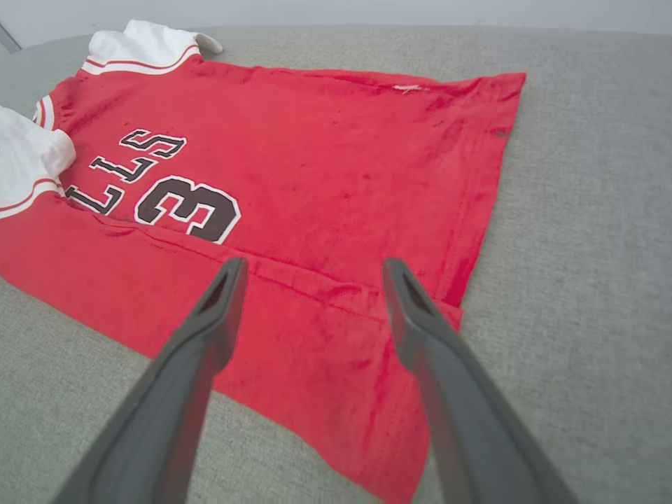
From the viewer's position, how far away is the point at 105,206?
0.796ft

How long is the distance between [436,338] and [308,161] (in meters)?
0.18

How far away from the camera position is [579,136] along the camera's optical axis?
0.22m

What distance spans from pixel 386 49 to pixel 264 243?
8.99 inches

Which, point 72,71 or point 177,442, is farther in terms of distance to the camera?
point 72,71

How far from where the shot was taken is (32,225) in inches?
9.38

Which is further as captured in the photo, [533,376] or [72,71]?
[72,71]

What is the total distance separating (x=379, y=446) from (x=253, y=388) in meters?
0.06

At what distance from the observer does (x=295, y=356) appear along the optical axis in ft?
0.55

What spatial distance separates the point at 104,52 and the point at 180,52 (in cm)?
10.0

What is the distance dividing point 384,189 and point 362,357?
0.10 metres

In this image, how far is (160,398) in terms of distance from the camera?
61 mm

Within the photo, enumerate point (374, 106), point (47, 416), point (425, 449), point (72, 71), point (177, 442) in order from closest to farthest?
point (177, 442)
point (425, 449)
point (47, 416)
point (374, 106)
point (72, 71)

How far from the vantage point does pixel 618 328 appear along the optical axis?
16.2 centimetres

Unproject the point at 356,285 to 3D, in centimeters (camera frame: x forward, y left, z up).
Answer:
(18.1, -1.0, -1.7)

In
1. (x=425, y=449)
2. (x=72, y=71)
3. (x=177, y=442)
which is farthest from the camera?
(x=72, y=71)

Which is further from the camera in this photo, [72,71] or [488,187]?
[72,71]

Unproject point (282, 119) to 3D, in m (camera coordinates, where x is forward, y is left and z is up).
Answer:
(0.263, 0.042, 0.104)

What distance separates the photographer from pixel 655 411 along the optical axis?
14.6 cm

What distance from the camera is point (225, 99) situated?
0.29 meters

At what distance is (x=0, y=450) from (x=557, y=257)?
0.33 meters

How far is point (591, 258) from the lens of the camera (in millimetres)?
180

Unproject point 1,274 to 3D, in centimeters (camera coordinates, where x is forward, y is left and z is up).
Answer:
(22.3, 24.4, -1.6)
